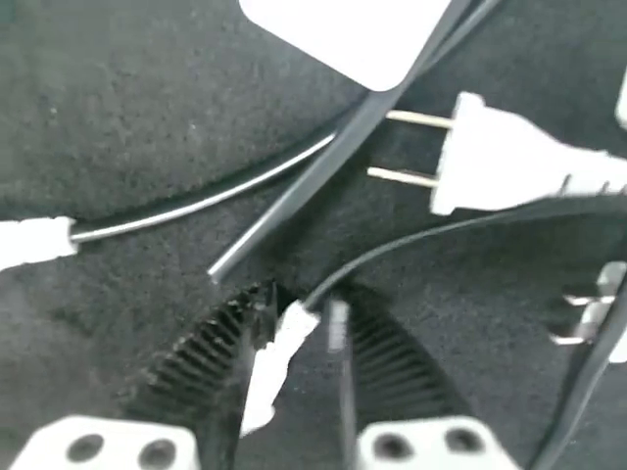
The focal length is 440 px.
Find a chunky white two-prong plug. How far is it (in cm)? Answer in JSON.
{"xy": [501, 157], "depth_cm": 9.3}
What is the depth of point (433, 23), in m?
0.08
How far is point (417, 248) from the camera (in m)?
0.10
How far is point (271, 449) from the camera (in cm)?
14.6
